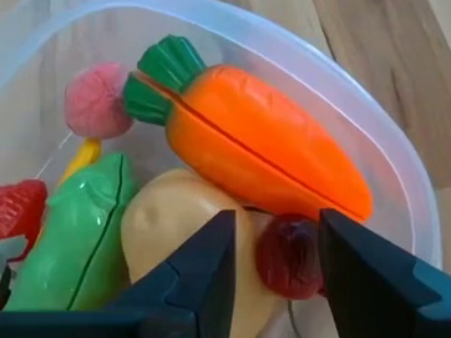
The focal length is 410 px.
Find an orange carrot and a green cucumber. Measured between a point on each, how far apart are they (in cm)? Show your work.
Orange carrot: at (262, 142), depth ~ 11.2 cm
Green cucumber: at (76, 247), depth ~ 11.8 cm
Gap in the image plane ~ 6.2 cm
Depth gap = 11.8 - 11.2 = 0.6 cm
Distance = sqrt(gap in the image plane**2 + depth gap**2) = sqrt(6.2**2 + 0.6**2) = 6.2 cm
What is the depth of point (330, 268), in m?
0.094
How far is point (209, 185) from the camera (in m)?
0.118
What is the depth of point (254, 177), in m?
0.112
